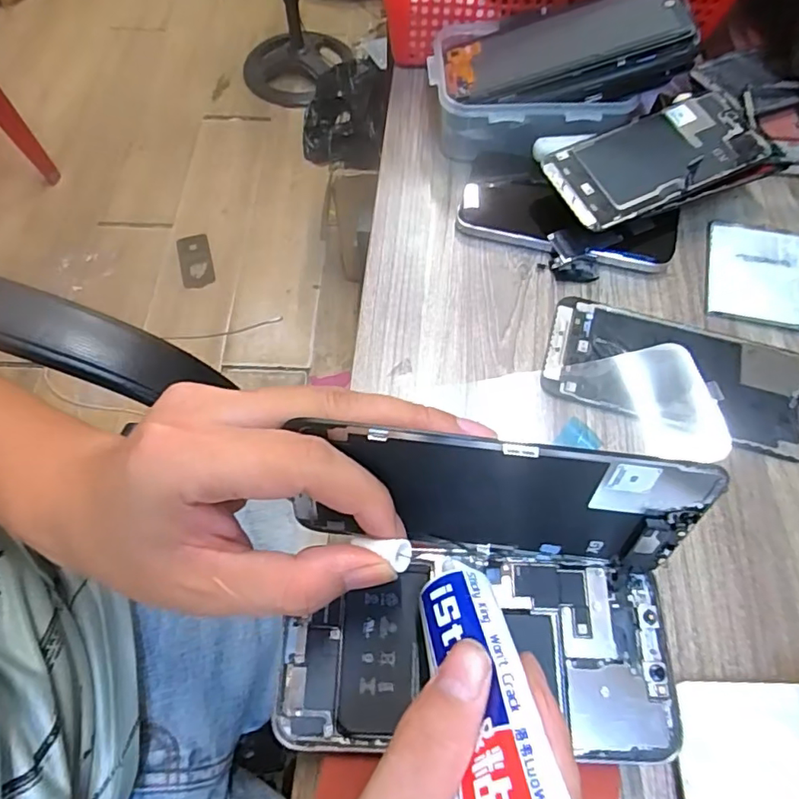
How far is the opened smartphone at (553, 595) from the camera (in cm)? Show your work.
Opposite edges: (273, 715), (680, 715)
True span across the view ≈ 15.0 cm
Apparent span = 680 − 273 = 407 px
Focal length ≈ 550 px
Distance from the camera = focal length × true span ÷ apparent span = 550 × 15.0 ÷ 407 = 20.3 cm
